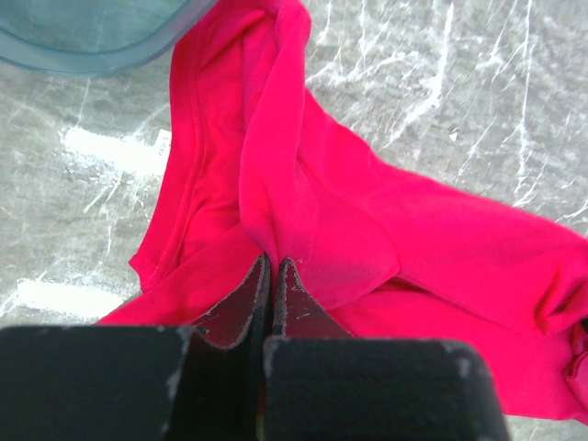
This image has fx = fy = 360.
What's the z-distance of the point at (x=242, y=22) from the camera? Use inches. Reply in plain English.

10.5 in, roughly.

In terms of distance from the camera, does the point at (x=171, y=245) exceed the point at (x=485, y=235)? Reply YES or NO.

NO

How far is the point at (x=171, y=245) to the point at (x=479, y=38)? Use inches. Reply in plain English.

Roughly 13.9 in.

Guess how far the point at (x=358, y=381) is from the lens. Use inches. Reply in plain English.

The depth is 1.2 in.

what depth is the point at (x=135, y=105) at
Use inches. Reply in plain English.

10.4 in from the camera.

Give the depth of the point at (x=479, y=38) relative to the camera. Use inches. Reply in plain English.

Its depth is about 14.0 in.

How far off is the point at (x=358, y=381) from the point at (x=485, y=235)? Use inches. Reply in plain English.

My estimate is 12.7 in.

